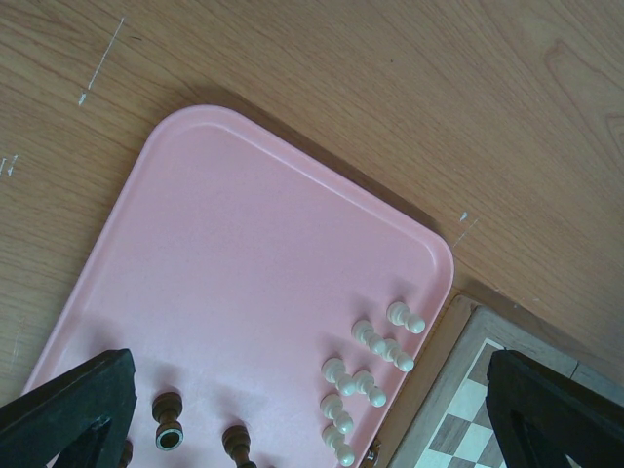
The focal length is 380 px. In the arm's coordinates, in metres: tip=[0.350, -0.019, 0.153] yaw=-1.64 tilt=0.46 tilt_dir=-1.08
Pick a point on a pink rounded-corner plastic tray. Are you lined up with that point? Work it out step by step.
Pink rounded-corner plastic tray: at (239, 258)
Going straight down, the gripper lands at: (218, 253)
Error right in the image ≈ 0.012 m
Error up in the image ≈ -0.004 m
Image right, in the arm's axes = (cos(yaw), sin(yaw)) = (cos(-1.64), sin(-1.64)) = (-0.069, -0.998)
Image up, in the arm's axes = (-sin(yaw), cos(yaw)) = (0.998, -0.069)
Move = error right * image right + error up * image up = 0.012 * (-0.069, -0.998) + (-0.004) * (0.998, -0.069) = (-0.005, -0.012) m
Target = tip + move = (0.350, -0.019) + (-0.005, -0.012) = (0.345, -0.031) m
Length of the move = sqrt((-0.005)^2 + (-0.012)^2) = 0.013 m
Lined up (within 0.02 m)? 0.013 < 0.02, so yes
